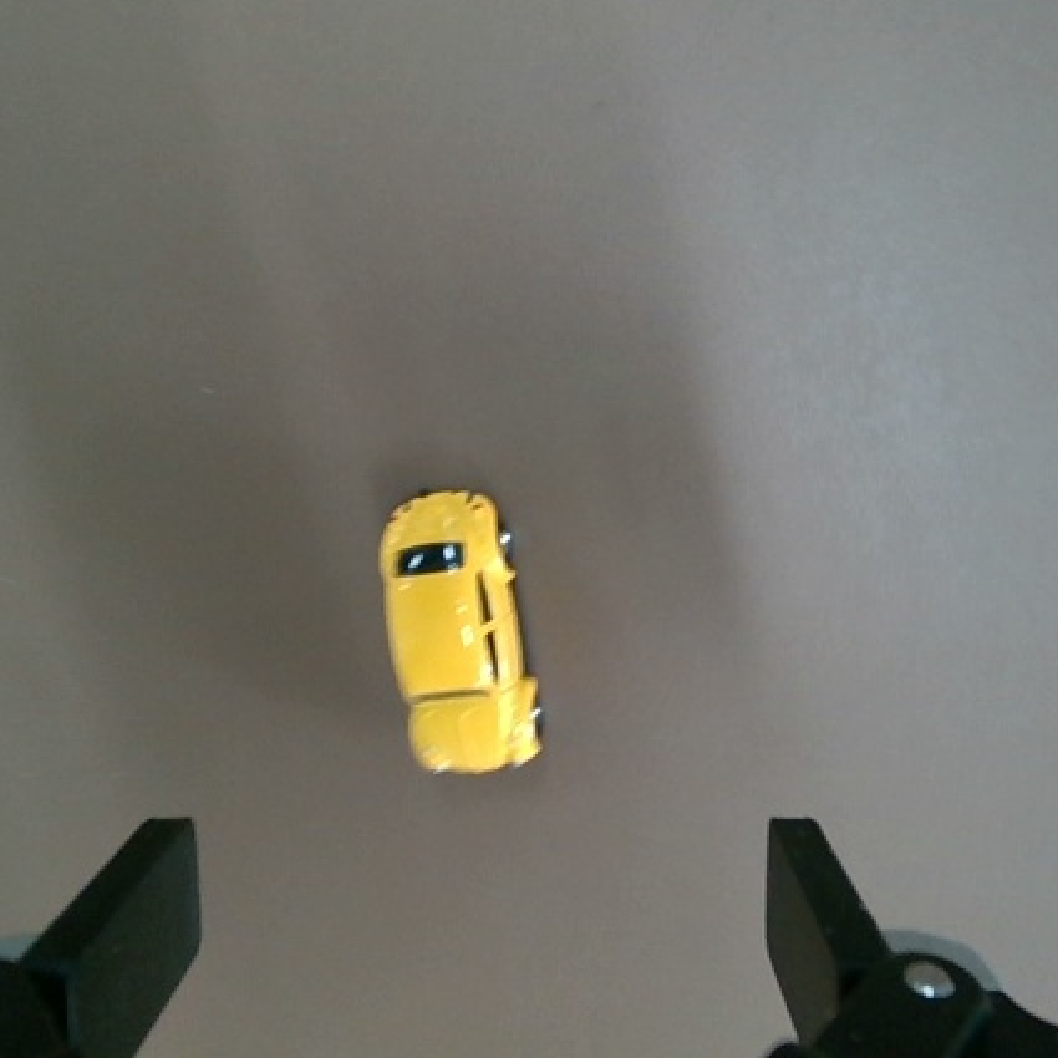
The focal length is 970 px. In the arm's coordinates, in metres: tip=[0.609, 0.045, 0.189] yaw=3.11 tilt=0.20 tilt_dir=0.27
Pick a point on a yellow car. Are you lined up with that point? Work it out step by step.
Yellow car: at (469, 690)
Where the gripper would land: (618, 561)
Offset right in the image ≈ -0.048 m
Offset up in the image ≈ -0.040 m
Image right, in the arm's axes = (cos(yaw), sin(yaw)) = (cos(3.11), sin(3.11)) = (-1.000, 0.032)
Image up, in the arm's axes = (-sin(yaw), cos(yaw)) = (-0.032, -1.000)
Move = offset right × image right + offset up × image up = -0.048 × (-1.000, 0.032) + (-0.040) × (-0.032, -1.000) = (0.049, 0.038) m
Goal = tip + move = (0.609, 0.045) + (0.049, 0.038) = (0.658, 0.083) m
Distance to move = √(0.049² + 0.038²) = 0.062 m
Lined up (within 0.02 m)? 0.062 ≥ 0.02, so no
